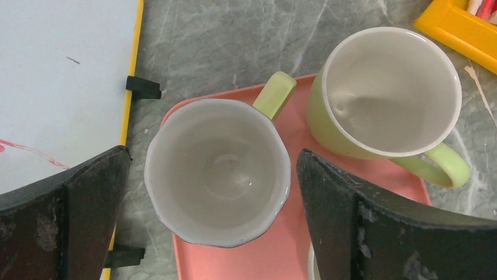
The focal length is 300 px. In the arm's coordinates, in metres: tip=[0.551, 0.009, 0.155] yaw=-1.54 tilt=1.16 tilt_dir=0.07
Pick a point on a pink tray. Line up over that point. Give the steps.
Pink tray: at (269, 259)
Where the gripper would land: (221, 164)
Gap right in the picture ≈ 0.035 m
Gap up in the picture ≈ -0.073 m
Picture right, in the arm's axes = (cos(yaw), sin(yaw)) = (cos(-1.54), sin(-1.54)) = (0.031, -1.000)
Picture up, in the arm's axes = (-sin(yaw), cos(yaw)) = (1.000, 0.031)
Move = gap right × picture right + gap up × picture up = 0.035 × (0.031, -1.000) + (-0.073) × (1.000, 0.031) = (-0.072, -0.037) m
Goal = tip + move = (0.551, 0.009) + (-0.072, -0.037) = (0.479, -0.028) m
Length of the move = √((-0.072)² + (-0.037)²) = 0.081 m
Lined up already (within 0.02 m)? 0.081 ≥ 0.02, so no
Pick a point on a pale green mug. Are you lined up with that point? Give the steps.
Pale green mug: at (386, 98)
Where the gripper would land: (221, 164)
Gap right in the picture ≈ 0.128 m
Gap up in the picture ≈ 0.055 m
Picture right, in the arm's axes = (cos(yaw), sin(yaw)) = (cos(-1.54), sin(-1.54)) = (0.031, -1.000)
Picture up, in the arm's axes = (-sin(yaw), cos(yaw)) = (1.000, 0.031)
Move = gap right × picture right + gap up × picture up = 0.128 × (0.031, -1.000) + 0.055 × (1.000, 0.031) = (0.059, -0.126) m
Goal = tip + move = (0.551, 0.009) + (0.059, -0.126) = (0.610, -0.117) m
Length of the move = √(0.059² + (-0.126)²) = 0.139 m
Lined up (within 0.02 m)? 0.139 ≥ 0.02, so no
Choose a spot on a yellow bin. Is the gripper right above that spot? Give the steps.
Yellow bin: at (460, 30)
Where the gripper would land: (221, 164)
Gap right in the picture ≈ 0.199 m
Gap up in the picture ≈ 0.116 m
Picture right, in the arm's axes = (cos(yaw), sin(yaw)) = (cos(-1.54), sin(-1.54)) = (0.031, -1.000)
Picture up, in the arm's axes = (-sin(yaw), cos(yaw)) = (1.000, 0.031)
Move = gap right × picture right + gap up × picture up = 0.199 × (0.031, -1.000) + 0.116 × (1.000, 0.031) = (0.122, -0.195) m
Goal = tip + move = (0.551, 0.009) + (0.122, -0.195) = (0.673, -0.186) m
Length of the move = √(0.122² + (-0.195)²) = 0.230 m
Lined up (within 0.02 m)? 0.230 ≥ 0.02, so no
